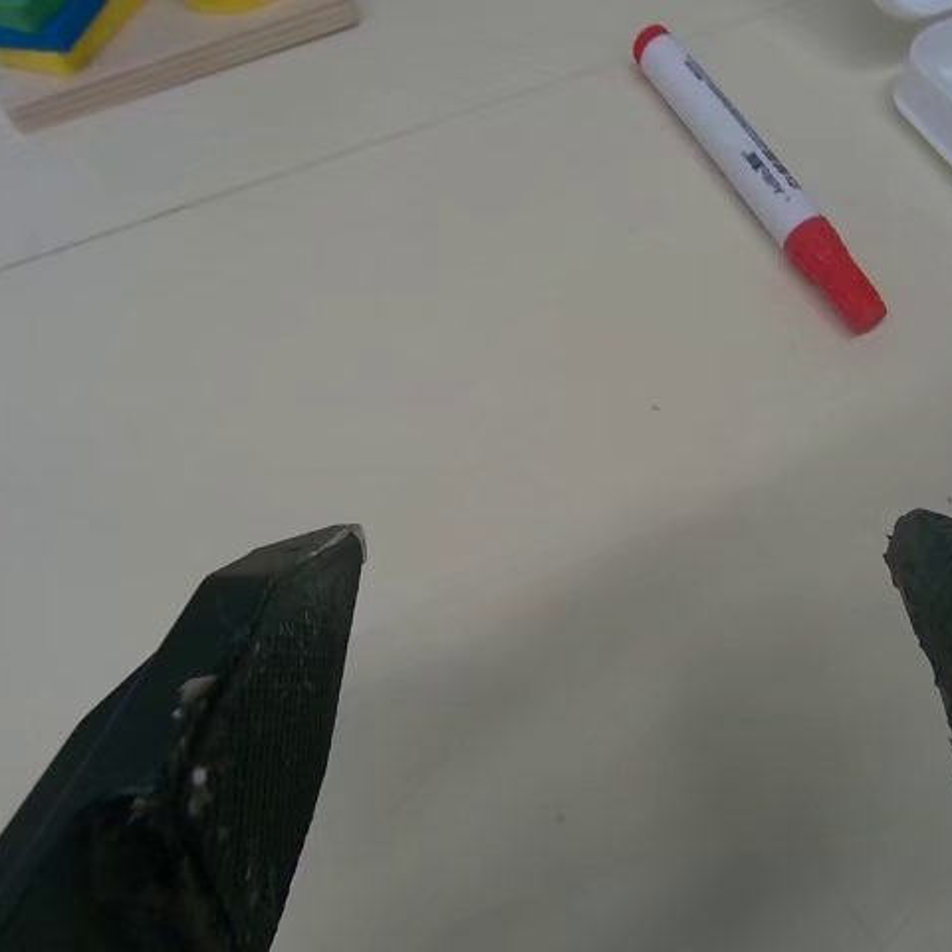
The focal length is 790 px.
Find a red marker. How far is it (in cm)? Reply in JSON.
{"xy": [762, 177], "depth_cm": 21.5}
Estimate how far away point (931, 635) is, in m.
0.091
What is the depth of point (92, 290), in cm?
22.7
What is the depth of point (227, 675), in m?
0.064
